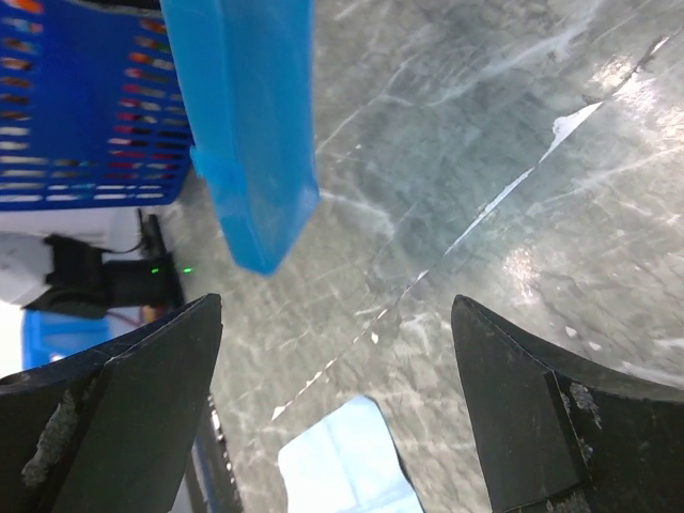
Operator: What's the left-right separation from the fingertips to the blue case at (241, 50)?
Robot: left 26 mm
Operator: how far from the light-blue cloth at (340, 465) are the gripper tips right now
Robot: 196 mm
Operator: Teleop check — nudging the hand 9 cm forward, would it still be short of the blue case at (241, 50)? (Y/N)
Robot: N
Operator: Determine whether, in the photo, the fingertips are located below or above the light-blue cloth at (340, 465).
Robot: above
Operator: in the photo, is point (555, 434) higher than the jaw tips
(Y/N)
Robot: N
